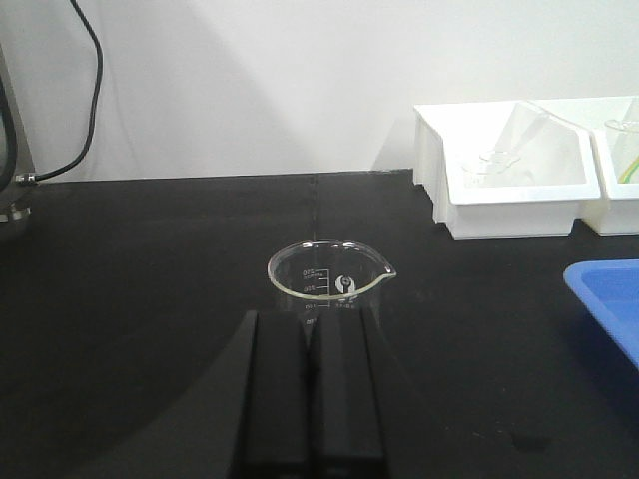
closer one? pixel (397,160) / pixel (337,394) Pixel (337,394)
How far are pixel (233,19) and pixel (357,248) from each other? 50.0 cm
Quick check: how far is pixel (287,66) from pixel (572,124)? 39.6 cm
